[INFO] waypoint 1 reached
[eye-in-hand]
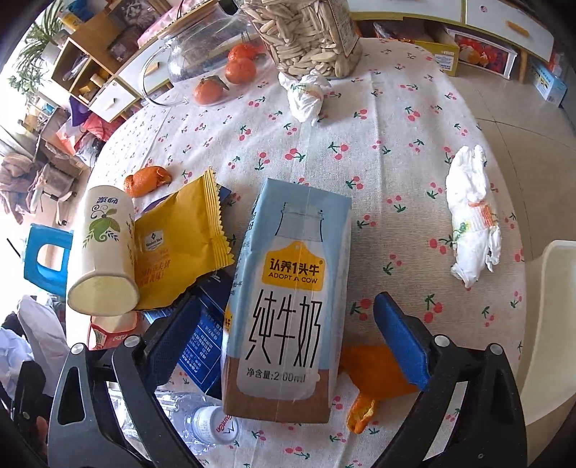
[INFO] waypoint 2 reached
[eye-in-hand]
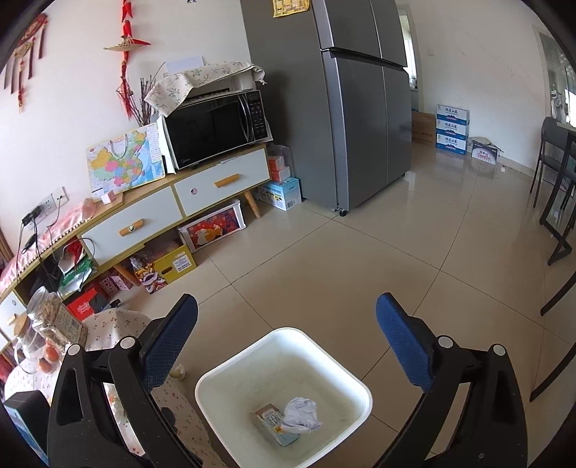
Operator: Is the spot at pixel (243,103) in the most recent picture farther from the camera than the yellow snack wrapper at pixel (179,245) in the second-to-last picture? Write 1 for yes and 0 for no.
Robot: 1
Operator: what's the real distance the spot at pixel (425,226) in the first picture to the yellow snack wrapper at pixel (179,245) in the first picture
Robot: 151 mm.
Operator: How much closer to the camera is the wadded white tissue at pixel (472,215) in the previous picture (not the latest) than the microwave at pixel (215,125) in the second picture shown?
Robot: 714 mm.
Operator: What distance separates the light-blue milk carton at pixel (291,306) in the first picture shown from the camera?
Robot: 93 mm.
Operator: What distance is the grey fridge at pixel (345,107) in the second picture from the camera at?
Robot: 795 mm.
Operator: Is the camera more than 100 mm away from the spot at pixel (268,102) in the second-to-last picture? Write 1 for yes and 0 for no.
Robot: 1
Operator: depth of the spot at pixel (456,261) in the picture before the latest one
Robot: 103 mm.
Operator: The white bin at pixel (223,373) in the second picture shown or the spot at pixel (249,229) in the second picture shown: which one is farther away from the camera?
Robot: The spot at pixel (249,229) in the second picture shown.
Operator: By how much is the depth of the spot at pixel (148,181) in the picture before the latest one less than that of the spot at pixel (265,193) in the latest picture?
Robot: 1095 mm.
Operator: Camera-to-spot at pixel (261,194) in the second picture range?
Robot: 1357 mm.
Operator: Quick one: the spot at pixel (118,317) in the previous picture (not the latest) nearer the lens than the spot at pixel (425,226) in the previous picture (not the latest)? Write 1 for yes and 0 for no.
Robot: 0
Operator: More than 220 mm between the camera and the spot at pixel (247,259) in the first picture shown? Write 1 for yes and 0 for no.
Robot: 0
